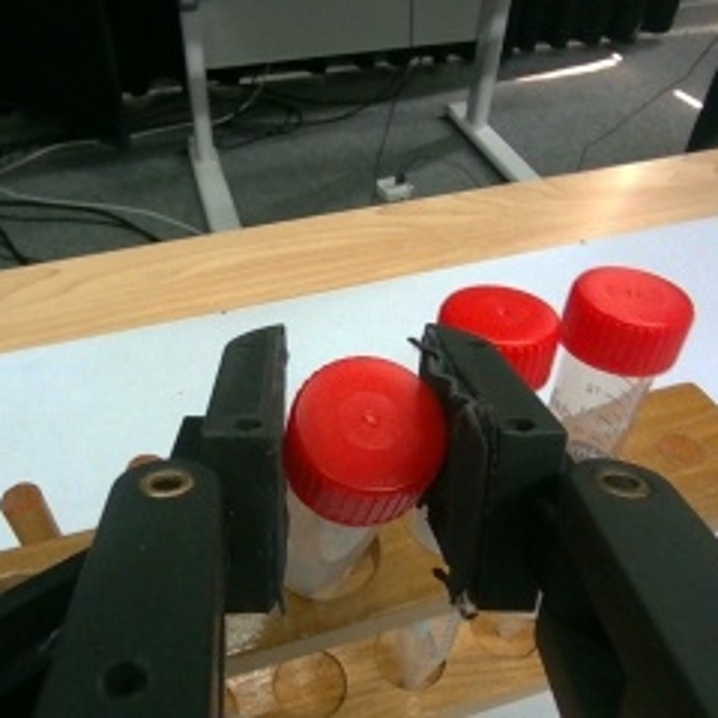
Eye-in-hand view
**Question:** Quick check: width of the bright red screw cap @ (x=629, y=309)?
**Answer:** 2.0 centimetres.

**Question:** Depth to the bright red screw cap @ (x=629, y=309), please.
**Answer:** 11.1 centimetres.

